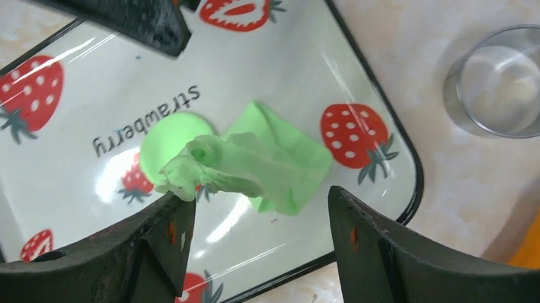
Q: Which half of a mirrored copy of this photo contains the round green wrapper at [181, 125], right or left?
A: right
Q: If you cut the photo in half but wanted to keep the part of the tray at [53, 177], which half would you throw away, left or right?
A: right
